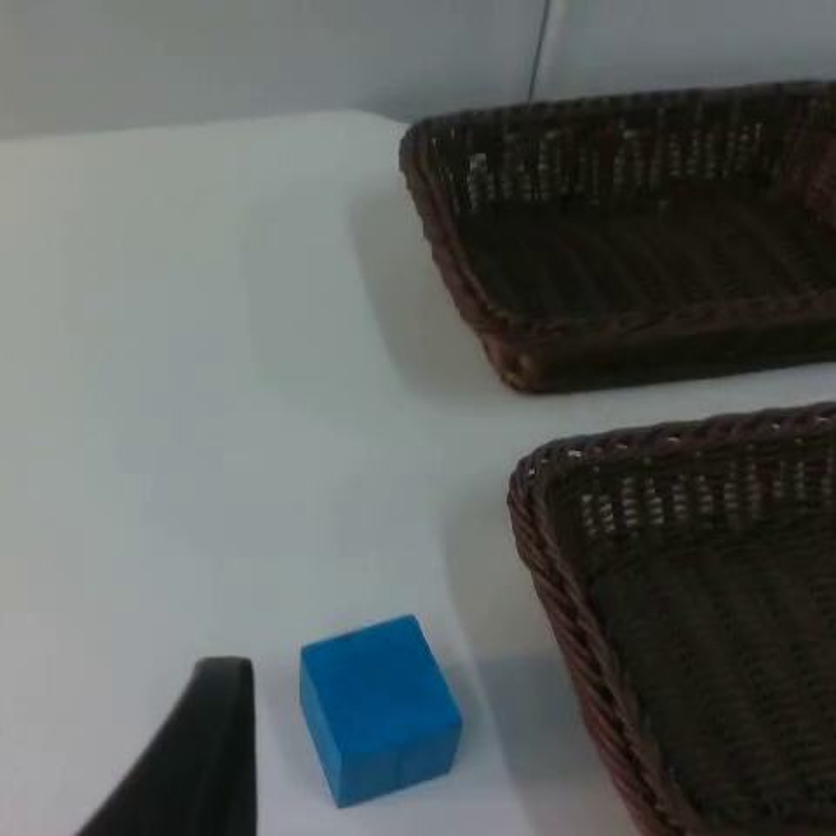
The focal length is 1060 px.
Planning a pinch grasp: is the blue cube narrower than the 0.13 m finger gap?
Yes
How far off is the blue cube from whoever took this picture (m)? Tell me briefly.
Maybe 0.404 m.
